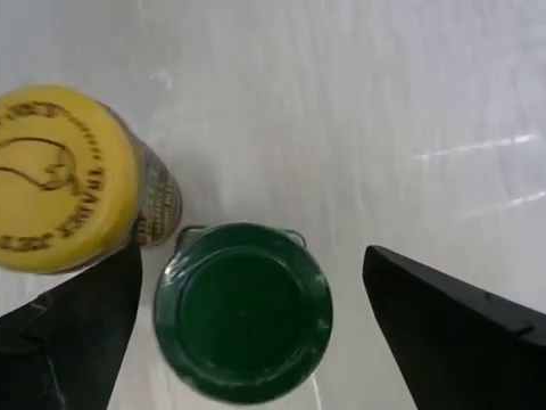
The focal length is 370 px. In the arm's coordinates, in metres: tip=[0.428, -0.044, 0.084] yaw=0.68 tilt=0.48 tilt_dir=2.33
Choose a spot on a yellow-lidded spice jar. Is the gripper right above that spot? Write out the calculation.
Yellow-lidded spice jar: pixel (47, 178)
Where the gripper would land: (262, 266)
Error right in the picture ≈ -0.053 m
Error up in the picture ≈ 0.021 m
Picture right, in the arm's axes = (cos(yaw), sin(yaw)) = (cos(0.68), sin(0.68)) = (0.778, 0.629)
Picture up, in the arm's axes = (-sin(yaw), cos(yaw)) = (-0.629, 0.778)
Move = error right × picture right + error up × picture up = -0.053 × (0.778, 0.629) + 0.021 × (-0.629, 0.778) = (-0.054, -0.017) m
Target = tip + move = (0.428, -0.044) + (-0.054, -0.017) = (0.374, -0.061) m
Distance to move = √((-0.054)² + (-0.017)²) = 0.057 m
Lined up (within 0.02 m)? 0.057 ≥ 0.02, so no
